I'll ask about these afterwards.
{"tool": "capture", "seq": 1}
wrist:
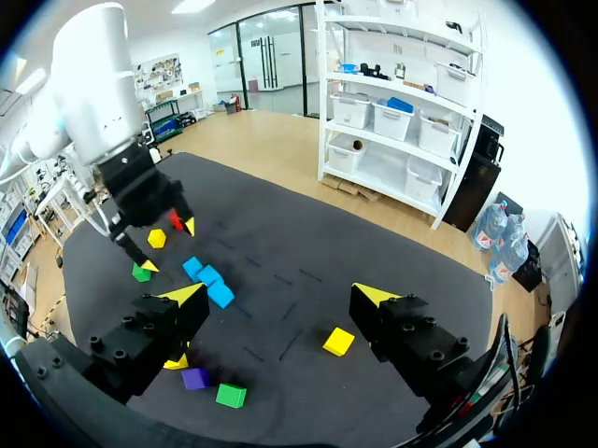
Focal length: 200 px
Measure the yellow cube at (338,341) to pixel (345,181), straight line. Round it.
149 centimeters
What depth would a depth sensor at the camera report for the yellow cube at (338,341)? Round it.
22 centimeters
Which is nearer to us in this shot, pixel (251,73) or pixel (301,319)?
pixel (301,319)
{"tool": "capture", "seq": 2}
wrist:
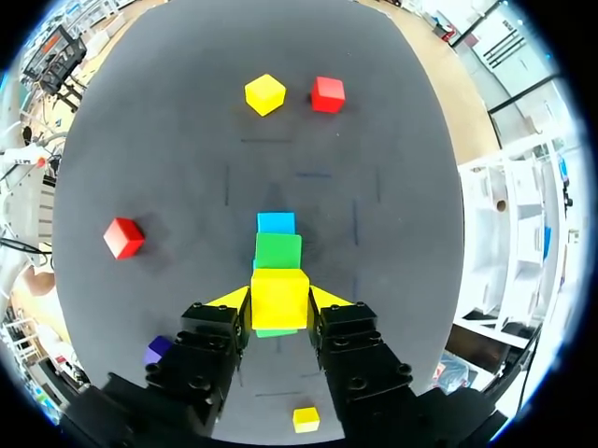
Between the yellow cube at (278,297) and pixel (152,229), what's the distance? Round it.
16 centimeters
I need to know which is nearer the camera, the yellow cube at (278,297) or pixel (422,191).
the yellow cube at (278,297)
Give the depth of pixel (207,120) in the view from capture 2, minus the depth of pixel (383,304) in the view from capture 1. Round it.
11 centimeters
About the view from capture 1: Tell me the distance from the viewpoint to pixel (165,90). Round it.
250 centimeters
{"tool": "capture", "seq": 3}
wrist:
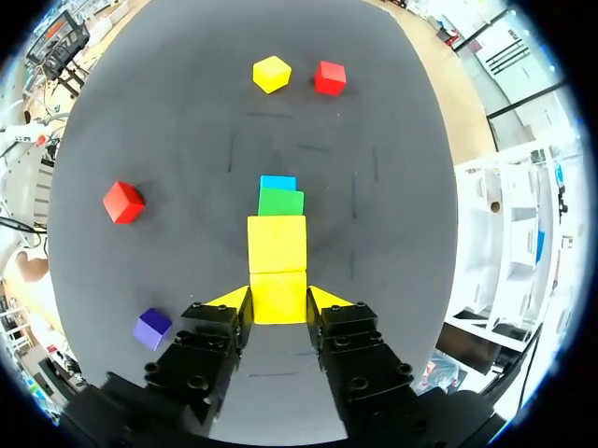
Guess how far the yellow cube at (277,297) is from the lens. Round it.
10 centimeters
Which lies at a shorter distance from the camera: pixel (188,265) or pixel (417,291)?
pixel (188,265)
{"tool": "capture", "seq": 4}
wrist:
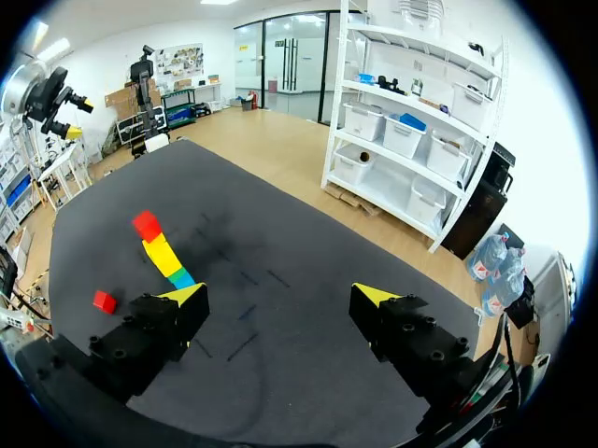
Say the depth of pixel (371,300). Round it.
9 centimeters
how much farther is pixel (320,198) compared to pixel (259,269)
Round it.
127 centimeters
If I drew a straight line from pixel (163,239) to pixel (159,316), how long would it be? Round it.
22 centimeters
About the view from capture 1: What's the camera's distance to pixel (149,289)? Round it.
31 centimeters
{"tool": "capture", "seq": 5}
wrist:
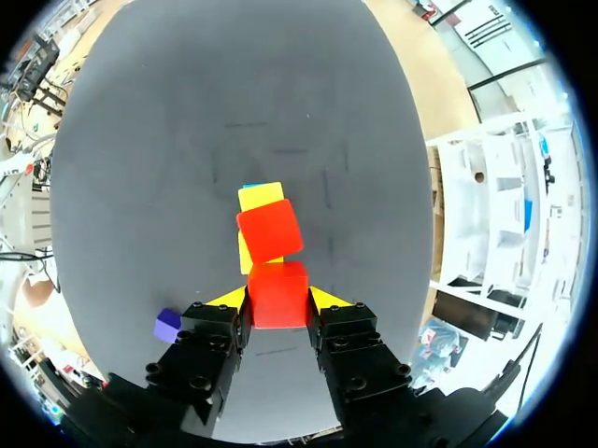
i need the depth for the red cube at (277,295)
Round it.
9 centimeters
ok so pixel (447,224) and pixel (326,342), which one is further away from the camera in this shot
pixel (447,224)
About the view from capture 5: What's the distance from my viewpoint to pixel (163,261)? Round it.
20 centimeters
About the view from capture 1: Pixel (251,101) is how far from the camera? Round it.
329 centimeters
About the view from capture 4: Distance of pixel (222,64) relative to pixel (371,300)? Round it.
429 centimeters
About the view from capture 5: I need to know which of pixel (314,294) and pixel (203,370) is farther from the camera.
pixel (314,294)
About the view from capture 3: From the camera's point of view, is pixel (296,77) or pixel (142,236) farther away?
pixel (296,77)
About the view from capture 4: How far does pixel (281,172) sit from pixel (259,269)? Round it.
162 centimeters
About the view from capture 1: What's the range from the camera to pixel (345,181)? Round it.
158 centimeters
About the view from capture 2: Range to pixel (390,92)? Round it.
22 centimeters
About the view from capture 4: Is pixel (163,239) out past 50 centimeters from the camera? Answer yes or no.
no
